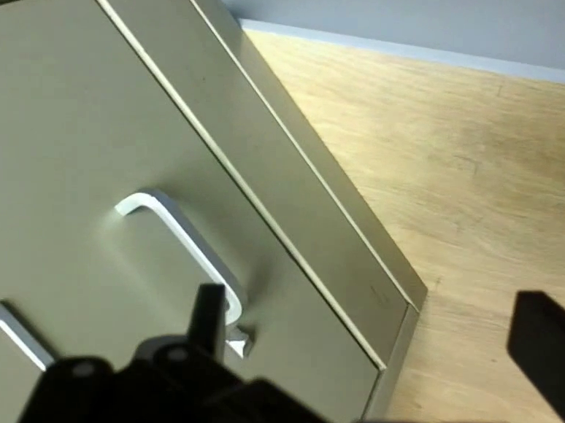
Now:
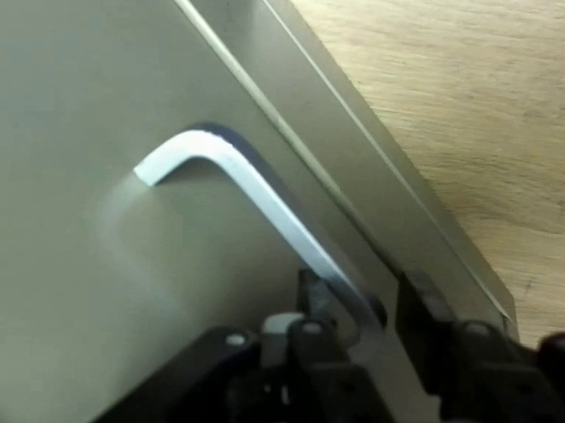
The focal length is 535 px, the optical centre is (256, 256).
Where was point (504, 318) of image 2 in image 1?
[408, 305]
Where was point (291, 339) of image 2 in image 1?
on the gripper
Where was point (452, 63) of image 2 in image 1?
[376, 115]
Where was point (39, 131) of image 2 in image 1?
[63, 193]
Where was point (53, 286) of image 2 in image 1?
[63, 274]
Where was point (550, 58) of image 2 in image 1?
[443, 119]
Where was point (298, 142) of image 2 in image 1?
[237, 179]
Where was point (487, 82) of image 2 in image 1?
[401, 131]
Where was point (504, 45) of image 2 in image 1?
[411, 107]
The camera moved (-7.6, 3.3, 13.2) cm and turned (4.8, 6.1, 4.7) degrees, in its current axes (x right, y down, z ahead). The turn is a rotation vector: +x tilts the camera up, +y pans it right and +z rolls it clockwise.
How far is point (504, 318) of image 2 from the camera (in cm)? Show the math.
Same point in image 1: (408, 305)
Lens distortion: small
Without the rotation = (408, 305) rotated by (-4.8, -6.1, -4.7) degrees = (355, 339)
Parallax in x = 355 - 504 = -149 px
Pixels from centre = 355 - 256 = 99 px
Depth = (focal length × move right - pixels from centre × move ahead) / parallax = (535 × (-7.6) - 99 × 13.2) / (-149) = (-4066 - 1306.8) / (-149) = -5372.8 / (-149) = 36.1 cm
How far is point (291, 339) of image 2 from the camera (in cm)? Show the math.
Same point in image 1: it moves with the camera, so can't triangulate
Depth by eye ≈ 12.3 cm
